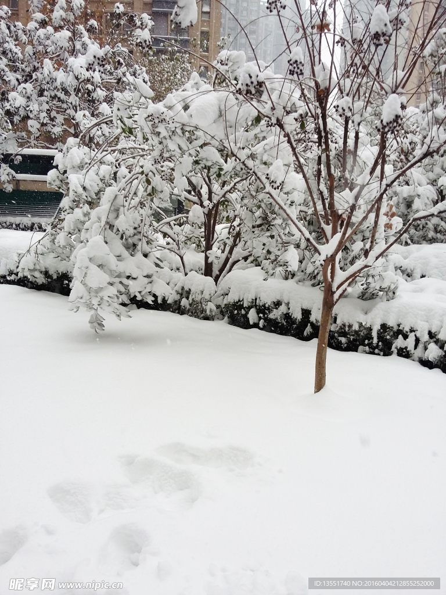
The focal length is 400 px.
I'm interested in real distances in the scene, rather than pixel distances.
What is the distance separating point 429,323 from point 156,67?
779 inches

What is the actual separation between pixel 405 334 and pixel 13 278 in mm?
5901

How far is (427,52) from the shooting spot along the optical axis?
13.2ft

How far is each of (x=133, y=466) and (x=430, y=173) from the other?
8.06 metres

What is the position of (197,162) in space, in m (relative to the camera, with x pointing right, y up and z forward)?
(-0.24, 1.26, 3.81)

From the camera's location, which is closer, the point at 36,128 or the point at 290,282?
the point at 290,282

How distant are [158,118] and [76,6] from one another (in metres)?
12.1

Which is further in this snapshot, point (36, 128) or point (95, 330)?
point (36, 128)

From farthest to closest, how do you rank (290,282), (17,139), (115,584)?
(17,139) → (290,282) → (115,584)

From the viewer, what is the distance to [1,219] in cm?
1277

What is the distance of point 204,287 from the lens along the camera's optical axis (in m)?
5.20

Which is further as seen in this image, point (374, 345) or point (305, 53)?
point (374, 345)

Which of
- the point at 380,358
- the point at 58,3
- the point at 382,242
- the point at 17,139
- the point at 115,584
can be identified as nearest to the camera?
the point at 115,584

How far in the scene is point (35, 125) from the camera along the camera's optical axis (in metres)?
12.9

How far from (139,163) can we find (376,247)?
2666 millimetres

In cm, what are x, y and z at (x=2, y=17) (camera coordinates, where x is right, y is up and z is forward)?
(-714, 903, 1307)

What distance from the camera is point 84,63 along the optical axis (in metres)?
10.3

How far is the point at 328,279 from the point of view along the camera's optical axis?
2.94 metres

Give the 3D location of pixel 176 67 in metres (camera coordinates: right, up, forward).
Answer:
(-2.28, 11.22, 19.72)

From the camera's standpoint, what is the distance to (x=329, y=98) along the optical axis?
298 centimetres

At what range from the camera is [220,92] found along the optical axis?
3.56 m

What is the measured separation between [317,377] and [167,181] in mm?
3023

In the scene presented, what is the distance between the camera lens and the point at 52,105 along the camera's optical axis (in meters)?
13.3
